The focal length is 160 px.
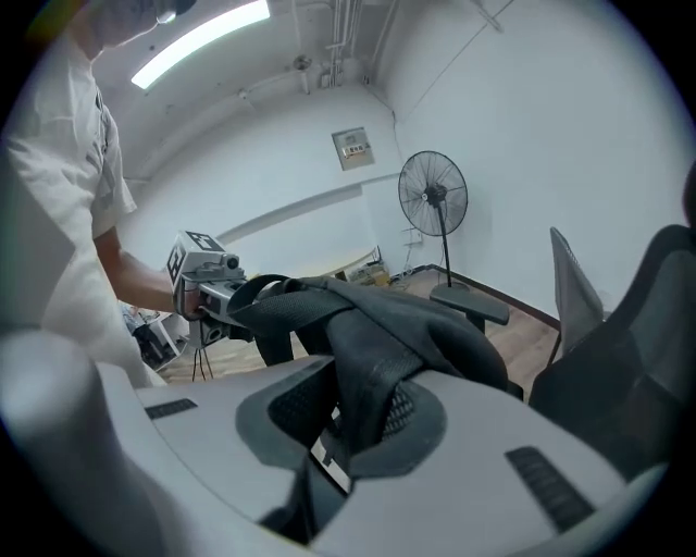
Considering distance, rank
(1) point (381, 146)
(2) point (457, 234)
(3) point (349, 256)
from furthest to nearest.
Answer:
(1) point (381, 146) > (2) point (457, 234) > (3) point (349, 256)

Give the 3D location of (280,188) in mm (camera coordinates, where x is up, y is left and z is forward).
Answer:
(1142, 918, 1942)

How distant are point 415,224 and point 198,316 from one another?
5.993 feet

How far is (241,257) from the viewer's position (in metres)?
2.176

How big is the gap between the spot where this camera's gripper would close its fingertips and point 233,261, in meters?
0.212

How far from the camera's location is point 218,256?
0.194 meters

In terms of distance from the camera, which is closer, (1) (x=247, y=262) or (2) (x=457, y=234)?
(2) (x=457, y=234)

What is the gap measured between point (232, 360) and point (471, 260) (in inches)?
116.40

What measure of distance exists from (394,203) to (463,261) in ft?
3.895

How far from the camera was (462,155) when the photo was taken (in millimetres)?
1098

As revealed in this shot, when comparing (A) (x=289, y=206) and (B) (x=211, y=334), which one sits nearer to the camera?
(B) (x=211, y=334)

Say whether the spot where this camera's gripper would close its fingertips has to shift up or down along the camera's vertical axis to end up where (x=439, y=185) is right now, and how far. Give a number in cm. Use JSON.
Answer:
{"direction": "up", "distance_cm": 85.6}

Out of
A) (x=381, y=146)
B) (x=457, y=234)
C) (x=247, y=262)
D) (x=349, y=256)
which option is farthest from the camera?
(x=247, y=262)

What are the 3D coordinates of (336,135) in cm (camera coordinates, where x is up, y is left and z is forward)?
(186.2, 16.9, 180.4)

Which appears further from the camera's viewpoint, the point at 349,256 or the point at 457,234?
the point at 457,234

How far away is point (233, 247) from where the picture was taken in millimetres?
2121

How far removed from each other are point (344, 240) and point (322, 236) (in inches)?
12.16

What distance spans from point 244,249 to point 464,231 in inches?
111.41

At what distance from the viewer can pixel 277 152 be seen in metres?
1.793

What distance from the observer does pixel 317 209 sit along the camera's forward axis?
6.945ft

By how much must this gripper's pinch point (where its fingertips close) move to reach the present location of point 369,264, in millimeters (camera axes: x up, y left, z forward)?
(188, -282, 2136)

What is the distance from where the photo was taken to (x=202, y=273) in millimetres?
167

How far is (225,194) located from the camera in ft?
6.088

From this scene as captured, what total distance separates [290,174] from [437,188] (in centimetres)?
177.5

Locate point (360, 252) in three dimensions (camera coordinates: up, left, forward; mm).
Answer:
(164, -85, 1221)

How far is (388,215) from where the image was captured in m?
2.195

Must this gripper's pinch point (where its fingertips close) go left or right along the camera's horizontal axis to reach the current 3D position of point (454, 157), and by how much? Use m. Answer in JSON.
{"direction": "right", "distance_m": 1.003}
